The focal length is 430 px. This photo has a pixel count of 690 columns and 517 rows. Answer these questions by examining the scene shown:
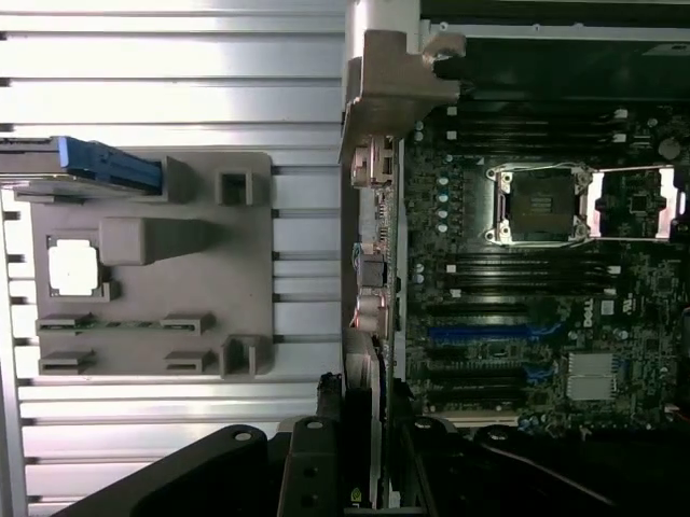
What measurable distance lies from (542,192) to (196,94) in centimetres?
32.5

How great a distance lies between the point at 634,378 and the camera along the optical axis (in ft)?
1.31

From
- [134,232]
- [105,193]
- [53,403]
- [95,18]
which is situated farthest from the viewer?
[53,403]

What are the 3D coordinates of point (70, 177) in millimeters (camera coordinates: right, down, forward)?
(-160, -51, 246)

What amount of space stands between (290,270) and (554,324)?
0.25 meters

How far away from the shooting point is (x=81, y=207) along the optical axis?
1.257 ft

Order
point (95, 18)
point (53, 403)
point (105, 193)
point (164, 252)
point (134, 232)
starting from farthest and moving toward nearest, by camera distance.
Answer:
1. point (53, 403)
2. point (95, 18)
3. point (105, 193)
4. point (164, 252)
5. point (134, 232)

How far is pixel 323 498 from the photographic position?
7.4 centimetres

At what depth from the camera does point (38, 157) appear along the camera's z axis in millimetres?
236

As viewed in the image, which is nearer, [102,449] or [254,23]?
[254,23]

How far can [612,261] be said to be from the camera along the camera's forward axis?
1.267 feet

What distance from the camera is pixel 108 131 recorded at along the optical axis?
1.269 feet

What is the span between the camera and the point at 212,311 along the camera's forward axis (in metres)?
0.40

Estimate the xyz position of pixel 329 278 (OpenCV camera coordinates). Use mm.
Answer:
(-14, 14, 402)

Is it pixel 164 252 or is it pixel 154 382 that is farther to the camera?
pixel 154 382

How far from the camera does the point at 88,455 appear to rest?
412 millimetres

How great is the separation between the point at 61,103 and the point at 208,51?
143 millimetres

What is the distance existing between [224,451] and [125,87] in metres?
0.40

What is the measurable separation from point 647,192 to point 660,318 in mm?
118

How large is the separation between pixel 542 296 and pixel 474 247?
0.08 metres

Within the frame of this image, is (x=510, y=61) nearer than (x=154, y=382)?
Yes

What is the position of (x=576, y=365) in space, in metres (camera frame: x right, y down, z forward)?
(0.214, 0.094, 0.389)

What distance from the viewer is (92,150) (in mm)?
245
